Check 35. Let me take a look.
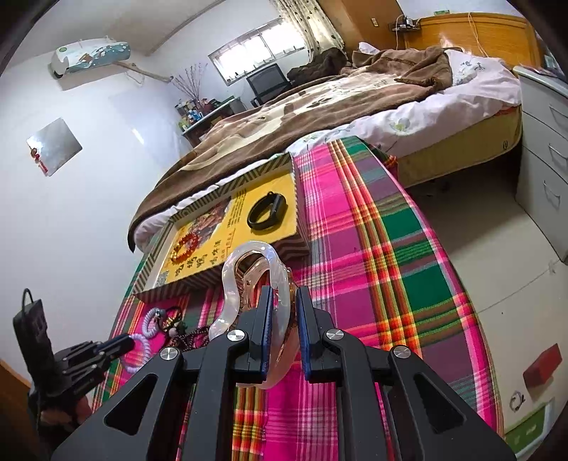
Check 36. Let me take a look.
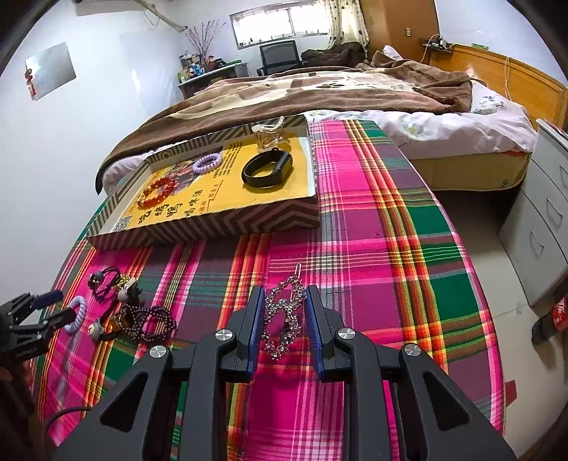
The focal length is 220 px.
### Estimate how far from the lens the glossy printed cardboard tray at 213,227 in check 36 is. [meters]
It's roughly 0.19 metres from the lens.

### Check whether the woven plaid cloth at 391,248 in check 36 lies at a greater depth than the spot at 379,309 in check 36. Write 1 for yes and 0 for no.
1

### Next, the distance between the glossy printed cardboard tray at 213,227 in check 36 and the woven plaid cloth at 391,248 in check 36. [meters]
They're about 0.16 metres apart.

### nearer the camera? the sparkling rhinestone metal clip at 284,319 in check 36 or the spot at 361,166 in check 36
Going with the sparkling rhinestone metal clip at 284,319 in check 36.

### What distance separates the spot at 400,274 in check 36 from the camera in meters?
It's 0.14 metres away.

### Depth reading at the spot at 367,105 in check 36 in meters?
Approximately 0.58 metres.

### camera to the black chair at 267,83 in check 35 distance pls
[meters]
Somewhere near 2.16 metres.

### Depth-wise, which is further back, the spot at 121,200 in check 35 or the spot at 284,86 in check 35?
Probably the spot at 284,86 in check 35.

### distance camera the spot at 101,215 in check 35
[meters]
Close to 1.17 metres.

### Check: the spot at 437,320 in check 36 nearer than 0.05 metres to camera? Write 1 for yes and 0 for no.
0

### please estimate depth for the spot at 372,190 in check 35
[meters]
Around 0.26 metres.

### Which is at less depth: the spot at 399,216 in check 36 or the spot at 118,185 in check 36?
Closer: the spot at 399,216 in check 36

